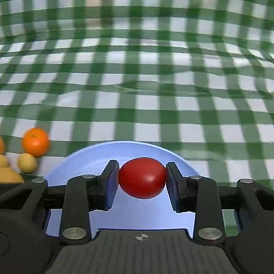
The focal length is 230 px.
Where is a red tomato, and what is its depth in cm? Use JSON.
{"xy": [142, 178], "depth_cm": 13.3}
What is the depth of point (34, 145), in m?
0.268
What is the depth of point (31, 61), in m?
0.418
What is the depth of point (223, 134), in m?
0.308
